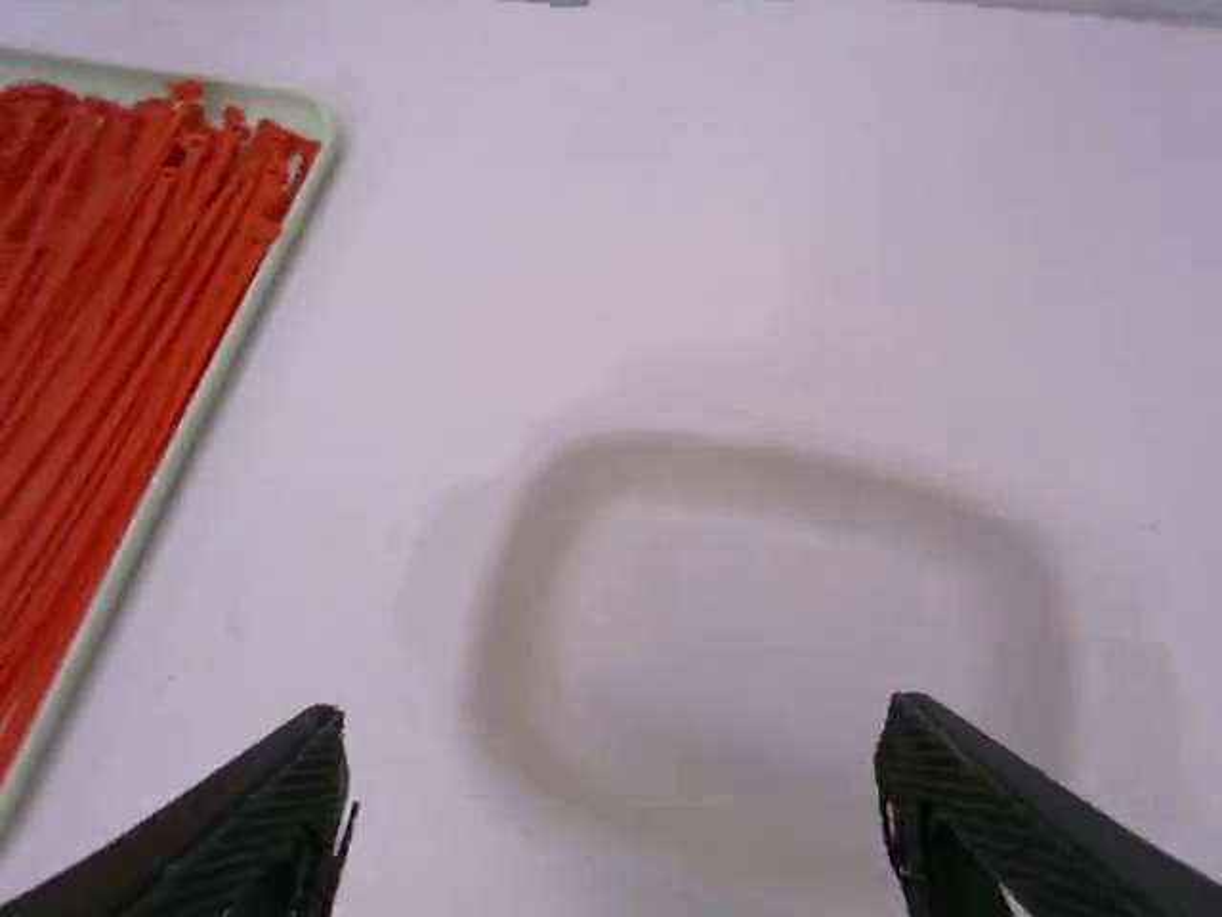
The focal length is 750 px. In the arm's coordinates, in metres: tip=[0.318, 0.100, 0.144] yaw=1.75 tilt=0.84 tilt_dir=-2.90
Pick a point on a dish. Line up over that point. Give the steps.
Dish: at (764, 631)
Going straight down, the gripper lands at: (662, 761)
Offset right in the picture ~ 0.038 m
Offset up in the picture ~ 0.044 m
Picture right, in the arm's axes = (cos(yaw), sin(yaw)) = (cos(1.75), sin(1.75)) = (-0.178, 0.984)
Picture up, in the arm's axes = (-sin(yaw), cos(yaw)) = (-0.984, -0.178)
Move = offset right * picture right + offset up * picture up = 0.038 * (-0.178, 0.984) + 0.044 * (-0.984, -0.178) = (-0.050, 0.030) m
Target = tip + move = (0.318, 0.100) + (-0.050, 0.030) = (0.268, 0.130) m
Distance to move = sqrt((-0.050)**2 + 0.030**2) = 0.058 m
Lined up to begin with (within 0.02 m)? 0.058 >= 0.02, so no
